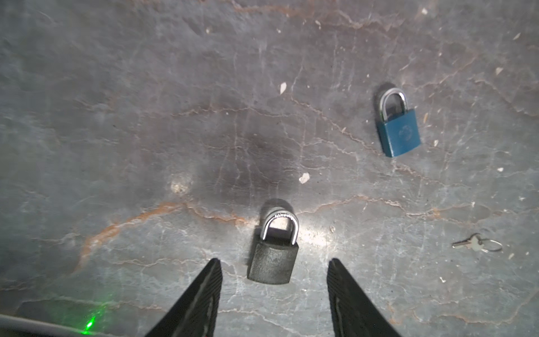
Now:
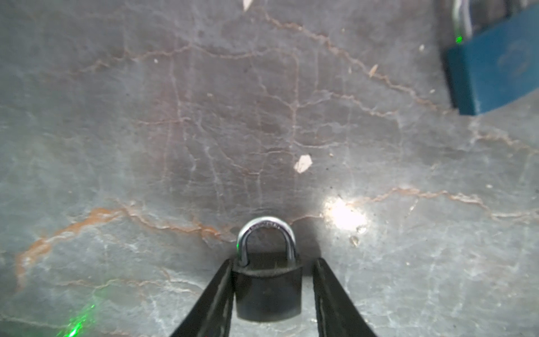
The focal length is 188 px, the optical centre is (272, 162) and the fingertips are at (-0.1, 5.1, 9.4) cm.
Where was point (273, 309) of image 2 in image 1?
[276, 275]
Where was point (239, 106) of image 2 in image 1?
[271, 142]
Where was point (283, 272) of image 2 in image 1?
[288, 248]
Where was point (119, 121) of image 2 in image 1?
[196, 145]
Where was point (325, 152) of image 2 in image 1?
[317, 172]
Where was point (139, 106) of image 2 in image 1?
[211, 137]
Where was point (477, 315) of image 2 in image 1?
[404, 282]
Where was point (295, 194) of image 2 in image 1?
[298, 197]
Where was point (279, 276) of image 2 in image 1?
[285, 250]
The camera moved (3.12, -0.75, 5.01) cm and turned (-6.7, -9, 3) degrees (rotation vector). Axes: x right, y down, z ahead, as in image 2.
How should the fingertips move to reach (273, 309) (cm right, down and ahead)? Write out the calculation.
In image 1: (276, 275)
Lens distortion: small
With the camera's turn undone = (276, 275) rotated by (6.7, 9, -3) degrees = (310, 247)
Parallax in y = 247 - 309 = -62 px
Pixels from centre = 247 - 162 = 85 px
Depth = (focal length * move down - pixels from centre * move ahead) / parallax = (188 * (-0.75) - 85 * 5.01) / (-62) = (-141 - 425.85) / (-62) = -566.85 / (-62) = 9.1 cm
Right of the camera: about 0.0 cm
Down from the camera: about 6.7 cm
From the fingertips = (right, down, depth) - fingertips = (0.0, 6.7, 9.1) - (-0.1, 5.1, 9.4) = (0.1, 1.6, -0.3) cm
Would the fingertips close on that exact spot? maybe
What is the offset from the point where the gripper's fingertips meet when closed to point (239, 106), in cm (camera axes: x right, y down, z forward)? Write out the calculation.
In image 1: (271, 142)
Lens distortion: small
With the camera's turn undone = (271, 142) rotated by (6.7, 9, -3) degrees = (299, 118)
Parallax in x = 299 - 239 = 60 px
Pixels from centre = 299 - 272 = 27 px
Depth = (focal length * move right - pixels from centre * move ahead) / parallax = (188 * 3.12 - 27 * 5.01) / 60 = (586.56 - 135.27) / 60 = 451.29 / 60 = 7.5 cm
Right of the camera: about -1.4 cm
Down from the camera: about -2.1 cm
From the fingertips = (right, down, depth) - fingertips = (-1.4, -2.1, 7.5) - (-0.1, 5.1, 9.4) = (-1.3, -7.2, -1.9) cm
Would the fingertips close on that exact spot? no
